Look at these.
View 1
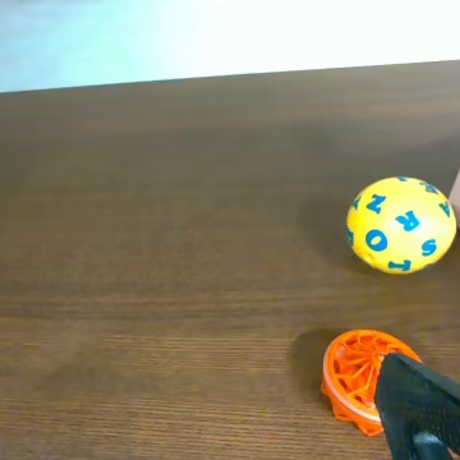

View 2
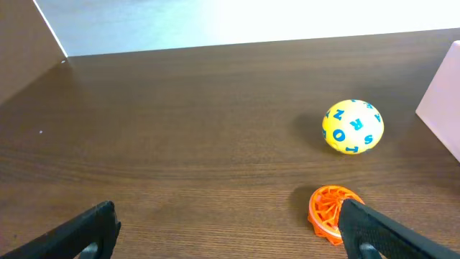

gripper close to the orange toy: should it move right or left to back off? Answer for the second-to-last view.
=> left
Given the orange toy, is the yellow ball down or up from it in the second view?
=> up
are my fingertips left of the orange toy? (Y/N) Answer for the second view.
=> Y
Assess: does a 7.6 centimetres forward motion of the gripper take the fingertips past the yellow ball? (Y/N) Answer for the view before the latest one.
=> N
